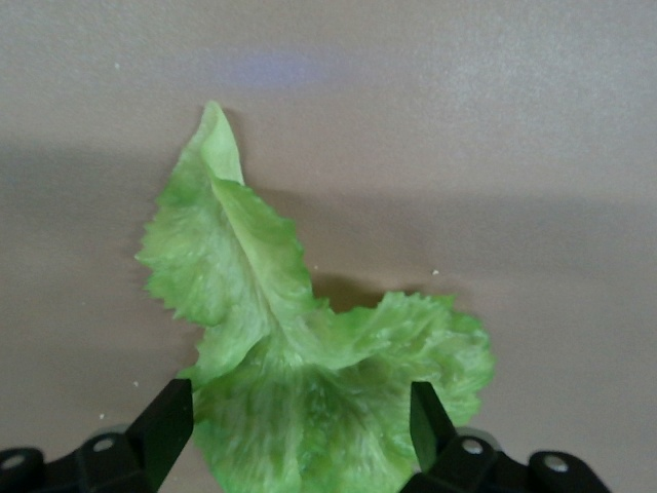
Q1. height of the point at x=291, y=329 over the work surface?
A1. around 1.8 cm

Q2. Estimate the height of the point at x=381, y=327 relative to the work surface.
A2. around 2.3 cm

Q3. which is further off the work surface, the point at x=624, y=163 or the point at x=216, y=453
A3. the point at x=216, y=453

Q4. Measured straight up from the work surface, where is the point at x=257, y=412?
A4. around 1.6 cm

